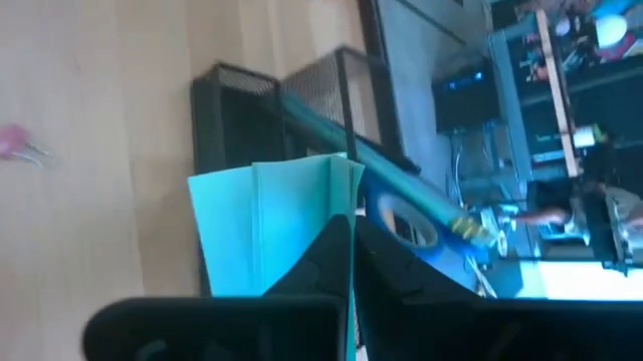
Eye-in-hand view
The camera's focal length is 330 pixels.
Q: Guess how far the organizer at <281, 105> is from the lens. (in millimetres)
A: Roughly 251 millimetres.
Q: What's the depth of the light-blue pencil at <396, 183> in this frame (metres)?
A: Close to 0.201 metres.
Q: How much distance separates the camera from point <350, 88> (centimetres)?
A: 21.7 centimetres, roughly.
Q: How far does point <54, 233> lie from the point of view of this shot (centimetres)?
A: About 16.7 centimetres from the camera.
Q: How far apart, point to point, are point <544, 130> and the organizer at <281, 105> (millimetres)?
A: I'd say 2790 millimetres.
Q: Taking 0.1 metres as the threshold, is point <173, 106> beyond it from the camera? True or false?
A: true
